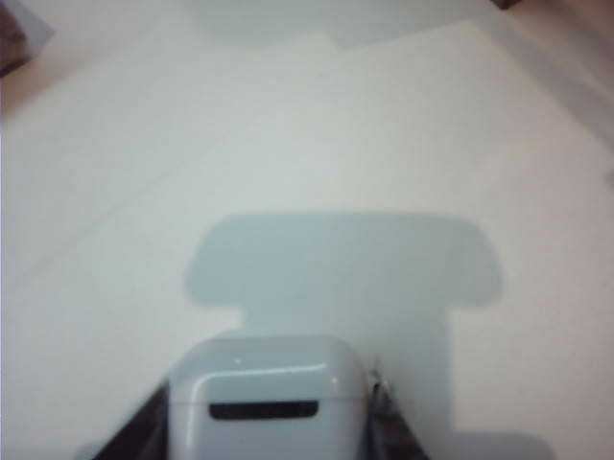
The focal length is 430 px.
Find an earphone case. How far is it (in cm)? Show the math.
Location: (267, 403)
Opposite edges: (170, 397), (366, 397)
Size in the image = 366 − 170 = 196 px
Physical size ≈ 3.9 cm
Distance from the camera = focal length × physical size ÷ size in the image = 430 × 3.9 ÷ 196 = 8.6 cm
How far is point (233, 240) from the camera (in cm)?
12.2
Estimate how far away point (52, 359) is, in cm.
11.3
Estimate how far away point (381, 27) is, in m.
0.143
